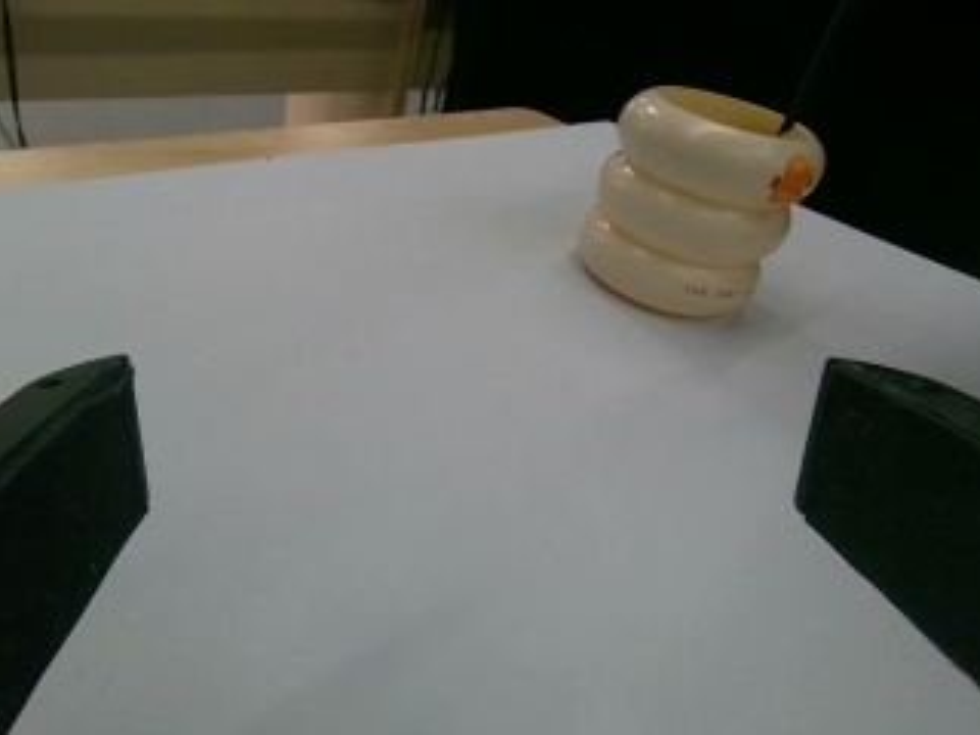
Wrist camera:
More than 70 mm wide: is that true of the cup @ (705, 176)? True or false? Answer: True.
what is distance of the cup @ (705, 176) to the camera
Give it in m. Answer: Roughly 0.314 m.
